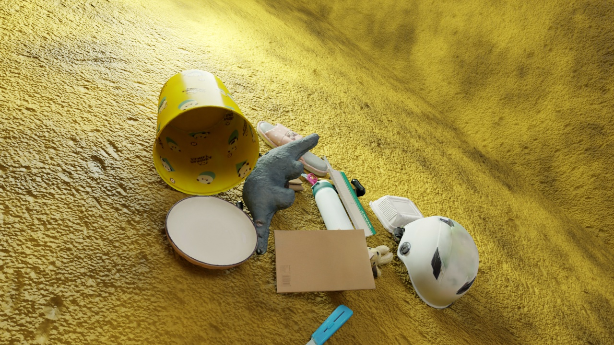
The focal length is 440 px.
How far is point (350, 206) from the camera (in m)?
1.234
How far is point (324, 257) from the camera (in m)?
0.960
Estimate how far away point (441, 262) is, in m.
1.129
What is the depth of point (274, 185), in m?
0.999
